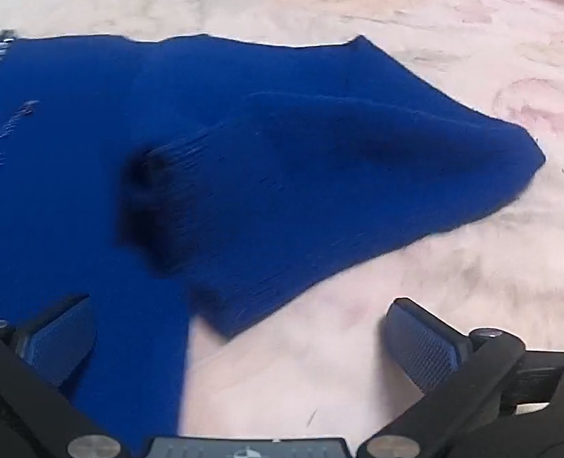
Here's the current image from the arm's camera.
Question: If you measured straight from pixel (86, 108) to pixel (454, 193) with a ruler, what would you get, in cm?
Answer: They're about 18.3 cm apart.

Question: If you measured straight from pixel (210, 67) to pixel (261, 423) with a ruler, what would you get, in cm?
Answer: They're about 16.6 cm apart.

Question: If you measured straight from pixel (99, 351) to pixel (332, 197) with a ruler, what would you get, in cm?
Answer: They're about 9.1 cm apart.

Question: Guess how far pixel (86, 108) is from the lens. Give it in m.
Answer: 0.244 m or so.

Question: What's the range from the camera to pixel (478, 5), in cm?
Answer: It's roughly 32.3 cm from the lens.

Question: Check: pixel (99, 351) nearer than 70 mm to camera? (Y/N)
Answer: N

